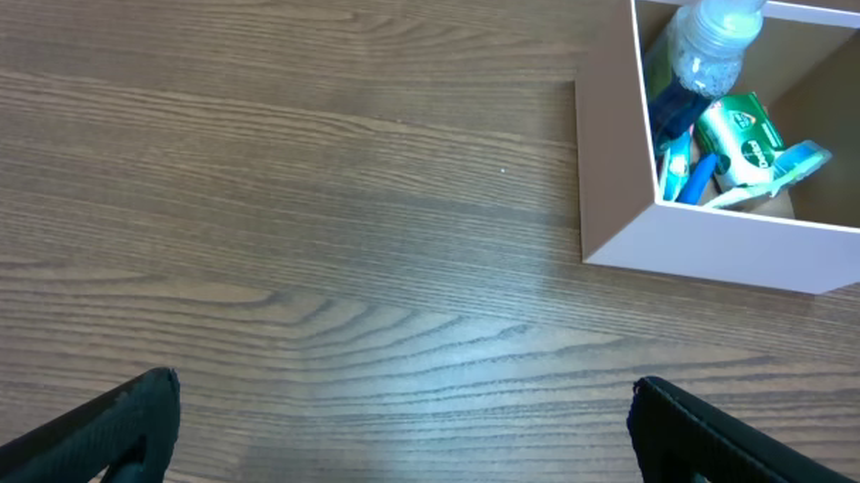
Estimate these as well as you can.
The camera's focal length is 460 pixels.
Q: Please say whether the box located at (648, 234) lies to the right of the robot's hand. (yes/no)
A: yes
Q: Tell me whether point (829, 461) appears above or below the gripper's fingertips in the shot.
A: Below.
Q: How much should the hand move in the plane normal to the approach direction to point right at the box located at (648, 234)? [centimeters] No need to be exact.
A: 15 centimeters right / 6 centimeters down.
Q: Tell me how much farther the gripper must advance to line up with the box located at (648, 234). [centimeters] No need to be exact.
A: 19 centimeters forward.
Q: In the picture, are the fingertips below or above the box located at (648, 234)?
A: Below.
